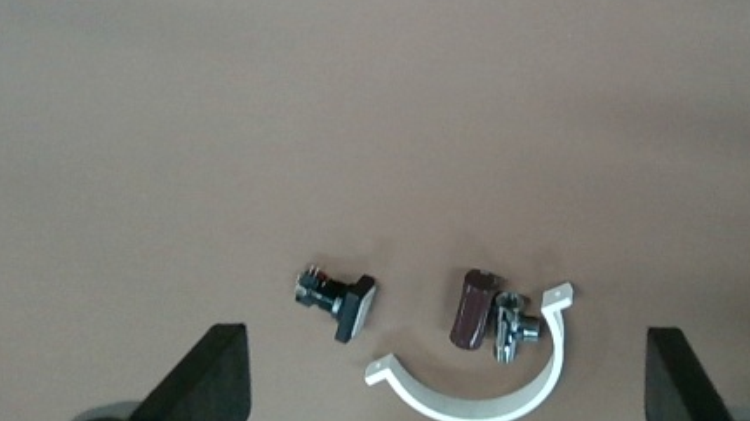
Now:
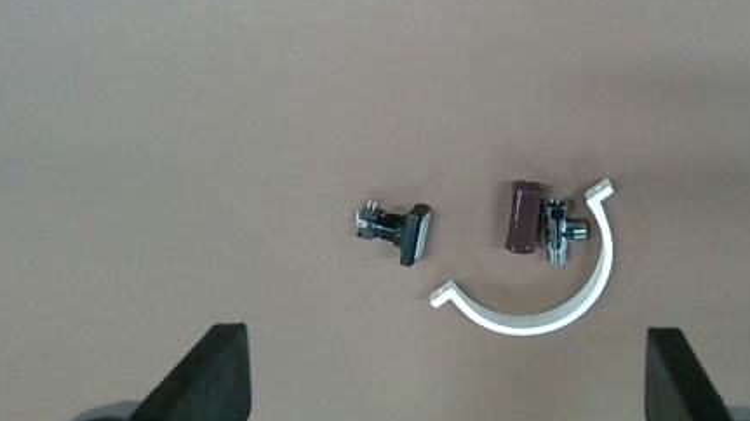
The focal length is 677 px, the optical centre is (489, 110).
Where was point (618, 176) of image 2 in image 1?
[582, 279]
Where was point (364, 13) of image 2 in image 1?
[323, 71]
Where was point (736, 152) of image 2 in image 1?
[718, 277]
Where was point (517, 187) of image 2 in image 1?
[469, 280]
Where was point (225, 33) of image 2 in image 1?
[171, 72]
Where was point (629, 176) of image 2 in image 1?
[594, 279]
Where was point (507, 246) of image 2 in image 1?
[451, 337]
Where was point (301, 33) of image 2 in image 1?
[253, 84]
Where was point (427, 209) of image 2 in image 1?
[372, 283]
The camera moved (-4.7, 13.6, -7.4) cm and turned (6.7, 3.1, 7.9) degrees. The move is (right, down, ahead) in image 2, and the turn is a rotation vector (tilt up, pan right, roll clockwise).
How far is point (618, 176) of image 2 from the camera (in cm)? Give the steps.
In image 1: (582, 279)
Lens distortion: small
Corrected for the turn = (582, 279) rotated by (-6.7, -3.1, -7.9) degrees = (576, 352)
Shift in y = 352 - 176 = 176 px
Pixels from centre = 352 - 110 = 242 px
Depth = (focal length · move down - pixels from centre · move ahead) / shift = (677 · 13.6 - 242 · (-7.4)) / 176 = (9207.2 - (-1790.8)) / 176 = 10998 / 176 = 62.5 cm
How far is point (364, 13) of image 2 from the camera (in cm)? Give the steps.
In image 1: (323, 71)
Lens distortion: small
Corrected for the turn = (323, 71) rotated by (-6.7, -3.1, -7.9) degrees = (285, 176)
Shift in y = 176 - 13 = 163 px
Pixels from centre = 176 - 110 = 66 px
Depth = (focal length · move down - pixels from centre · move ahead) / shift = (677 · 13.6 - 66 · (-7.4)) / 163 = (9207.2 - (-488.4)) / 163 = 9695.6 / 163 = 59.5 cm
